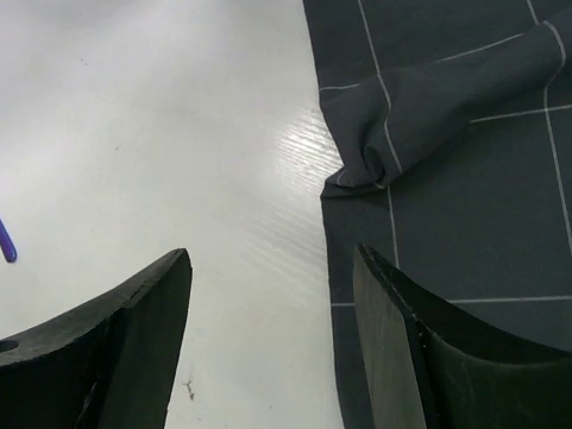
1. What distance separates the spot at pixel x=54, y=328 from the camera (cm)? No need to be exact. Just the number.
9
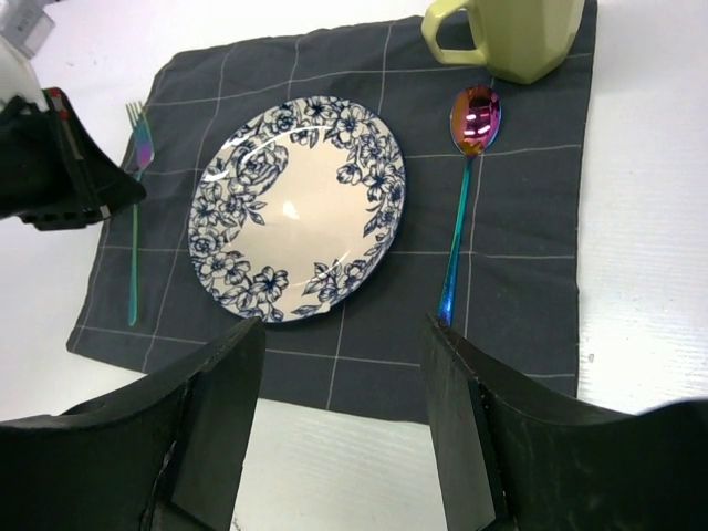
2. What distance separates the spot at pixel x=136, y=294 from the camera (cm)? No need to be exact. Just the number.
44
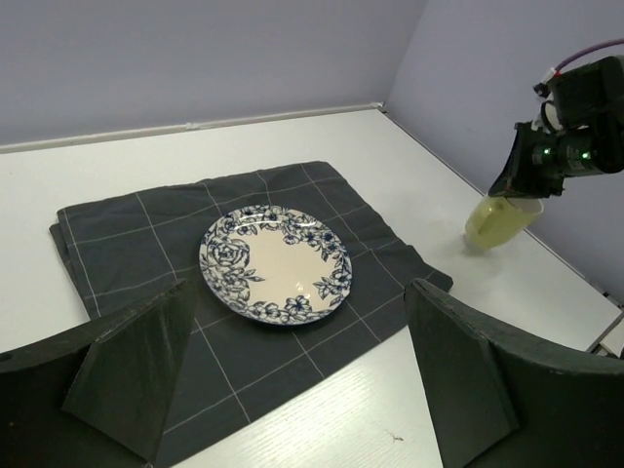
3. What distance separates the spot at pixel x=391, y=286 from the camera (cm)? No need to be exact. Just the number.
58
